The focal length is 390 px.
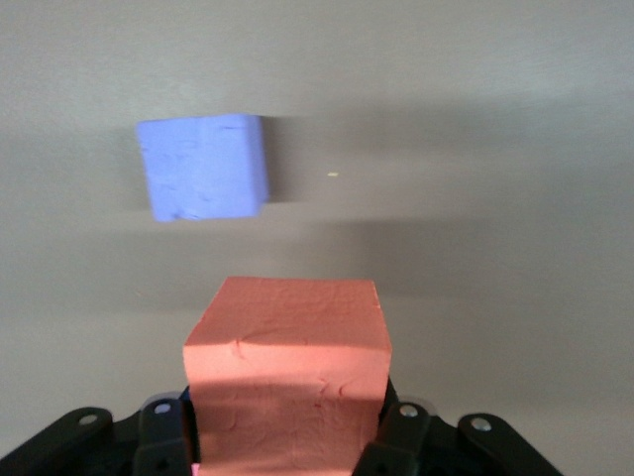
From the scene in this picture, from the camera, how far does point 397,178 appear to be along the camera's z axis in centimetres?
27.9

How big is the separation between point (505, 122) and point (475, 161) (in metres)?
0.032

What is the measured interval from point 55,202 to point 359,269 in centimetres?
23.2

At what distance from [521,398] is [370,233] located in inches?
8.20

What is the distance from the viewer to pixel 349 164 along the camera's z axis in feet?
0.903

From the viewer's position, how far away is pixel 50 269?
0.298 m

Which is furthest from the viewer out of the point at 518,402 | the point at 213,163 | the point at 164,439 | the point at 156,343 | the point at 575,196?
the point at 518,402

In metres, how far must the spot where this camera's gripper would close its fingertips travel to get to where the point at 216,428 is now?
0.051

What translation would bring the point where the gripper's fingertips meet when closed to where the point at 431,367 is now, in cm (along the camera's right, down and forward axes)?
(10.6, 4.5, 16.4)

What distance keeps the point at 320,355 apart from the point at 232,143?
0.469ft

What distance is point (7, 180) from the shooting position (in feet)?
0.907

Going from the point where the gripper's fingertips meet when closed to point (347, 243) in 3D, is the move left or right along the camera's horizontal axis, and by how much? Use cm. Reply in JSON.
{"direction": "right", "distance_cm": 3.1}

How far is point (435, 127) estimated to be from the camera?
10.53 inches

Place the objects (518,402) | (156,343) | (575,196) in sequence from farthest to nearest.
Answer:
(518,402) > (156,343) > (575,196)

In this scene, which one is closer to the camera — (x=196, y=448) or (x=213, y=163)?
(x=196, y=448)

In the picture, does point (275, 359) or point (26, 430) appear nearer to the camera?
point (275, 359)

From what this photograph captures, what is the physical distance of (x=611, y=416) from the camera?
0.346 m

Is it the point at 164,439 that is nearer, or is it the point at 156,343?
the point at 164,439

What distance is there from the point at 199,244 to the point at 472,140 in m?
0.214

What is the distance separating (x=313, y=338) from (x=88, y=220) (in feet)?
0.809

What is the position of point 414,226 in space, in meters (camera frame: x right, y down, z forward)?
(0.071, -0.012, 0.290)

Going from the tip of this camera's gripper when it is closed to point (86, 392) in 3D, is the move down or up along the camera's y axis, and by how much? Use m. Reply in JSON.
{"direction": "down", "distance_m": 0.070}

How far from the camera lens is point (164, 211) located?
22.5 centimetres

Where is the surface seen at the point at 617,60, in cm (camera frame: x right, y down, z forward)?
(19.8, -12.1, 25.4)

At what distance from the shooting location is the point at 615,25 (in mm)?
248

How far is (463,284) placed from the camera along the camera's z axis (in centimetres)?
30.5

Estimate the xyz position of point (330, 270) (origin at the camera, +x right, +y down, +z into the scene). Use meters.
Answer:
(0.008, 0.022, 0.301)
